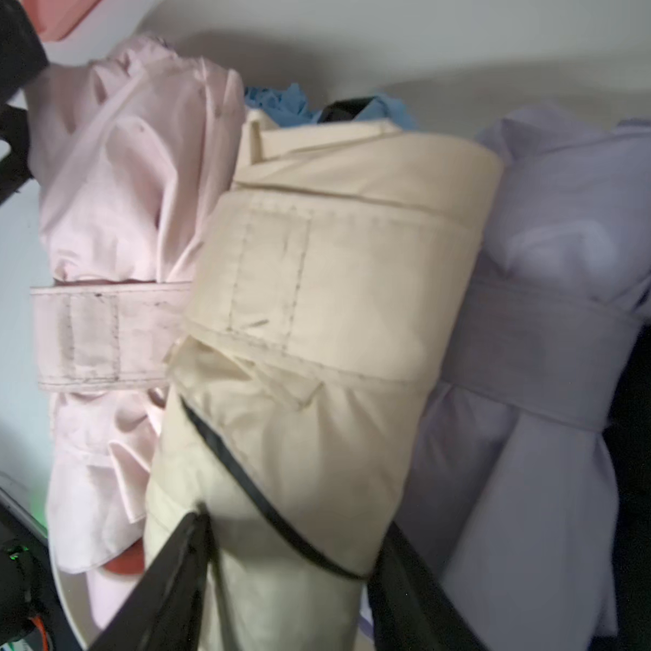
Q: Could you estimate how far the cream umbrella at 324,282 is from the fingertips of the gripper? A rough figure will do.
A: 6 centimetres
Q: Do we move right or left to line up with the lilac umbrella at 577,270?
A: right
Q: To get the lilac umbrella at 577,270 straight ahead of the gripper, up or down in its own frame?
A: up
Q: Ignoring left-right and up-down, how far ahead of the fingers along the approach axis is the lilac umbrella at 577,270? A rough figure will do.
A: 2 centimetres
